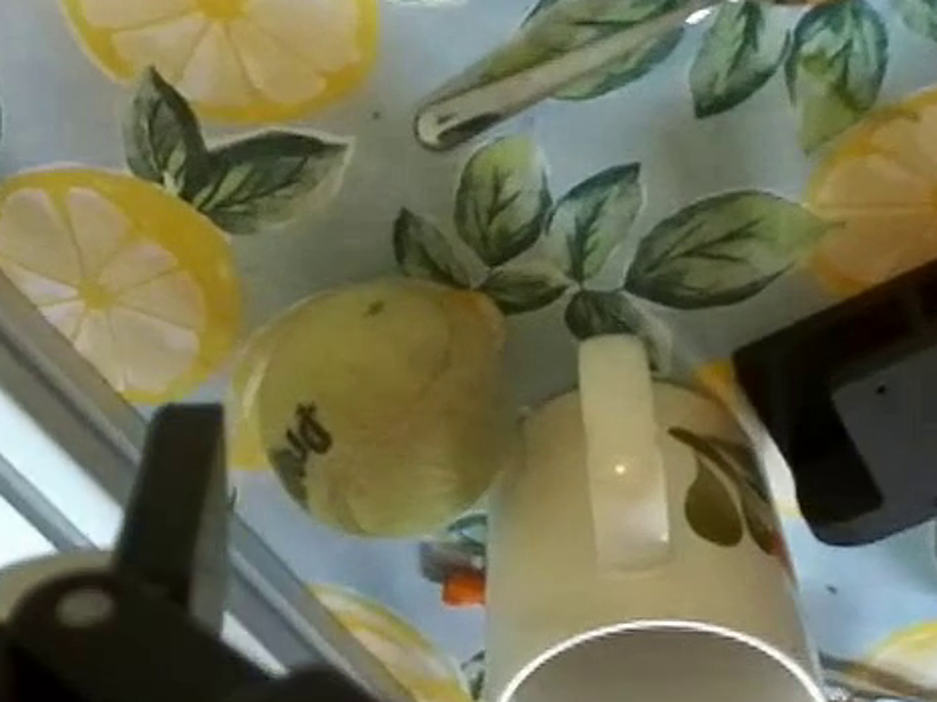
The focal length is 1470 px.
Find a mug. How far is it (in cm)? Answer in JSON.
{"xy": [652, 660], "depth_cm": 38.9}
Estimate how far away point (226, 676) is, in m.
0.102
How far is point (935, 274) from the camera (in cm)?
37.7
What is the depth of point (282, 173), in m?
0.390
